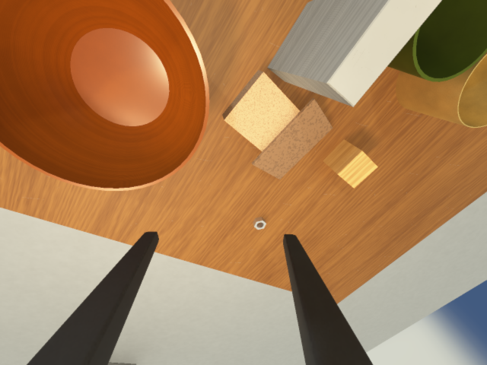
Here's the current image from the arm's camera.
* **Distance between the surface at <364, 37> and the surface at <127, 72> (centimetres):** 22.5 centimetres
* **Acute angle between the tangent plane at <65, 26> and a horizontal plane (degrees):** 51 degrees
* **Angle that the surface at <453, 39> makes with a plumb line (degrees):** 9 degrees
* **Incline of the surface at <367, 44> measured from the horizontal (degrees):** 0 degrees
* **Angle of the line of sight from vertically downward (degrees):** 33 degrees
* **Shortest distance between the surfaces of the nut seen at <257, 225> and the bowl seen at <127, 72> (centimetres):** 19.0 centimetres
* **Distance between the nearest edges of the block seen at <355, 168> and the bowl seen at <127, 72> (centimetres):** 19.9 centimetres
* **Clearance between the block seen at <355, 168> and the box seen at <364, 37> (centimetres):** 13.1 centimetres
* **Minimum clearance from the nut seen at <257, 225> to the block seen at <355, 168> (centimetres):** 13.9 centimetres
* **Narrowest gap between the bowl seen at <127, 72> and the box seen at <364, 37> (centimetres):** 7.3 centimetres
